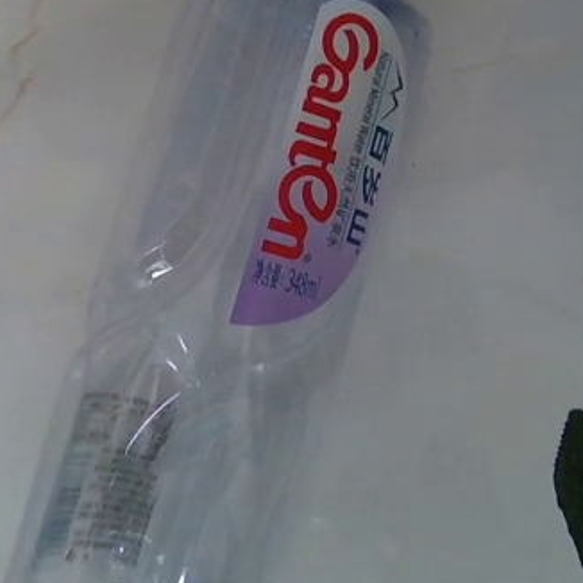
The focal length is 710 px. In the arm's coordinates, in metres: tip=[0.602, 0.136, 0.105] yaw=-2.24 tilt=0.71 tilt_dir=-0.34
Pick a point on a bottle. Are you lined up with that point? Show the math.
Bottle: at (222, 304)
Going straight down, the gripper lands at: (263, 413)
Error right in the picture: about -0.007 m
Error up in the picture: about 0.019 m
Picture right, in the arm's axes = (cos(yaw), sin(yaw)) = (cos(-2.24), sin(-2.24)) = (-0.620, -0.784)
Picture up, in the arm's axes = (-sin(yaw), cos(yaw)) = (0.784, -0.620)
Move = error right * picture right + error up * picture up = -0.007 * (-0.620, -0.784) + 0.019 * (0.784, -0.620) = (0.019, -0.006) m
New position = tip + move = (0.602, 0.136) + (0.019, -0.006) = (0.621, 0.130) m
Length of the move = sqrt(0.019^2 + (-0.006)^2) = 0.01992 m
Lined up (within 0.02 m)? 0.01992 < 0.02, so yes
